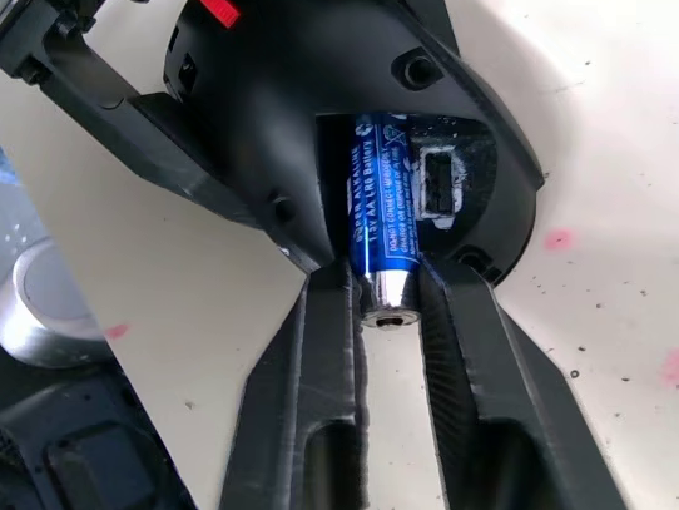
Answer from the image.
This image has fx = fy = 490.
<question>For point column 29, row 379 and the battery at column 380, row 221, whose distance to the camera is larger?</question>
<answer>That's point column 29, row 379.</answer>
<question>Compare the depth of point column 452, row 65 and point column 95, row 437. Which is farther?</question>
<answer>It's point column 95, row 437.</answer>
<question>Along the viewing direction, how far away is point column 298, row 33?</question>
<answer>I'd estimate 4.3 inches.</answer>
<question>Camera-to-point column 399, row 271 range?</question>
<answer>3.8 inches from the camera.</answer>
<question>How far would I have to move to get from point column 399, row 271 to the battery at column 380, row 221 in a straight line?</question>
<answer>0.5 inches or so.</answer>
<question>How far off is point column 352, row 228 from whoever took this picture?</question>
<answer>Looks like 4.1 inches.</answer>
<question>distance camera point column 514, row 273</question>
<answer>4.8 inches or so.</answer>
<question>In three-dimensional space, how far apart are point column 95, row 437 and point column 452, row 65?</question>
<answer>The distance is about 12.0 inches.</answer>
